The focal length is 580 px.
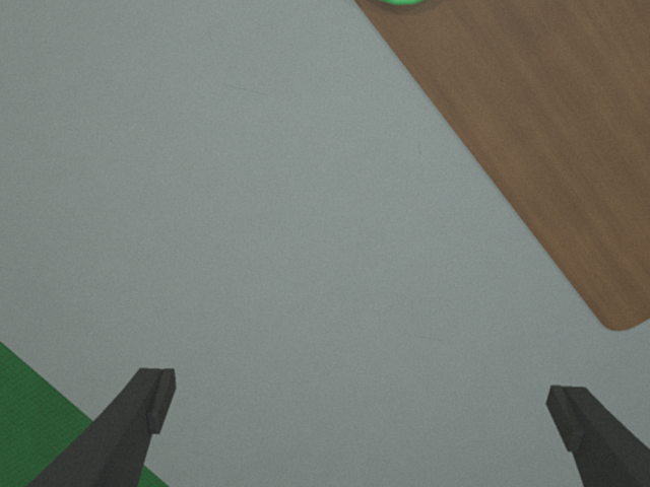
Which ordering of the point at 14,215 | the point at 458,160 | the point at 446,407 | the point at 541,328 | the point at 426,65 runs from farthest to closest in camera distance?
the point at 446,407
the point at 541,328
the point at 14,215
the point at 458,160
the point at 426,65

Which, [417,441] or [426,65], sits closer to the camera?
[426,65]

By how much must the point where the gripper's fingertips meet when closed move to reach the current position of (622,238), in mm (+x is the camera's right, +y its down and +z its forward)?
(180, -34, 241)

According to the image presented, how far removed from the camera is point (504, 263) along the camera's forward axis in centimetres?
38.1

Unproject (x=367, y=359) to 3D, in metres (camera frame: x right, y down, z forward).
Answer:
(0.031, 0.085, 0.423)

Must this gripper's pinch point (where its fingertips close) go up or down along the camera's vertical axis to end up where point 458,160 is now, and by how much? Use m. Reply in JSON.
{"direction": "up", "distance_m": 0.081}

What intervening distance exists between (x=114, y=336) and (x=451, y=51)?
30.0cm

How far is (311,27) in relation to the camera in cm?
31.7

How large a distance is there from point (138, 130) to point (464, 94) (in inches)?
7.57

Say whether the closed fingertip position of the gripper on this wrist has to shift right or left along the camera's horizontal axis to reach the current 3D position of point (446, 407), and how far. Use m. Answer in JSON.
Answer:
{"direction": "right", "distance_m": 0.084}

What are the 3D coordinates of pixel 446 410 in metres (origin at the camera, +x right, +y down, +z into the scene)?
(0.092, 0.127, 0.443)

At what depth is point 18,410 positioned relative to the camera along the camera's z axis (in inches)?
62.11

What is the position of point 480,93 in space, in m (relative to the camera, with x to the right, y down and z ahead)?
(0.088, -0.085, 0.329)

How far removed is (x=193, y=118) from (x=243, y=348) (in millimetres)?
171

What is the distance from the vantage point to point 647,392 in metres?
0.427

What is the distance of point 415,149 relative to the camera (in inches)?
13.65

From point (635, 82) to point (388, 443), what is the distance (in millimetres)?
310

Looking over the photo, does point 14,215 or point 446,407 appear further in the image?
point 446,407

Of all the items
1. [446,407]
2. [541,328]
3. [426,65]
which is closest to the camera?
[426,65]

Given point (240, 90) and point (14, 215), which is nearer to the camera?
point (240, 90)

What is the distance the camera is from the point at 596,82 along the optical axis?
32.4 cm

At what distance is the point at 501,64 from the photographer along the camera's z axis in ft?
1.053

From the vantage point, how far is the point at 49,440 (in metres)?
1.628

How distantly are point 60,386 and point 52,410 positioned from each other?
1.292 meters

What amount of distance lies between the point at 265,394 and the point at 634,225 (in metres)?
0.281

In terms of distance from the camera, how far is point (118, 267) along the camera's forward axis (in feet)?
1.293

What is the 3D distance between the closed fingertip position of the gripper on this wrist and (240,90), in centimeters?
24.6
